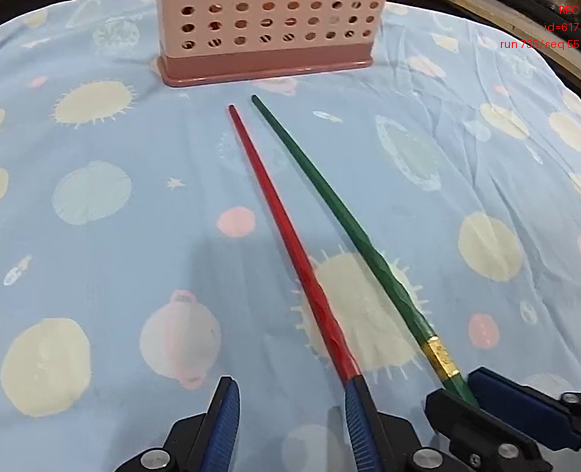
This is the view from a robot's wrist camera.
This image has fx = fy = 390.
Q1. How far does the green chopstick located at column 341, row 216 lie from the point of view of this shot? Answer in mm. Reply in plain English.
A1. The camera is 204 millimeters from the green chopstick located at column 341, row 216.

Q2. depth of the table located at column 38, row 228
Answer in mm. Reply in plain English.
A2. The table located at column 38, row 228 sits about 179 millimeters away.

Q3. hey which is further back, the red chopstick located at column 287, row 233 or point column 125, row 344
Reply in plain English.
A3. Probably the red chopstick located at column 287, row 233.

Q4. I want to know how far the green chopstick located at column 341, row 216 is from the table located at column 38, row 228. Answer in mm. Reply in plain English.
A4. Looks like 165 millimeters.

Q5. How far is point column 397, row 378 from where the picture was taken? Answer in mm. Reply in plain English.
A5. It's 152 millimeters away.

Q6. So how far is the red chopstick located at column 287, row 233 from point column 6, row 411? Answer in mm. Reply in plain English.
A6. ~156 millimeters

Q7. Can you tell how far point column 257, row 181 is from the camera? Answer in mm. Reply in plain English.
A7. Around 214 millimeters.

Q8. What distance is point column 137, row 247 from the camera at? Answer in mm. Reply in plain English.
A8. 179 millimeters from the camera.

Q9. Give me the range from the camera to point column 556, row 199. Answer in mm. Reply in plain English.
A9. Its depth is about 246 millimeters.

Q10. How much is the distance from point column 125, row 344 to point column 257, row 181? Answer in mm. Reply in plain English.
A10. Around 113 millimeters, point to point.

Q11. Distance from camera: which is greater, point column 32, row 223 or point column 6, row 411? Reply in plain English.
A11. Point column 32, row 223, I'd say.

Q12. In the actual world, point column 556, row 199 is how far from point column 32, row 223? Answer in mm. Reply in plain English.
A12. My estimate is 353 millimeters.

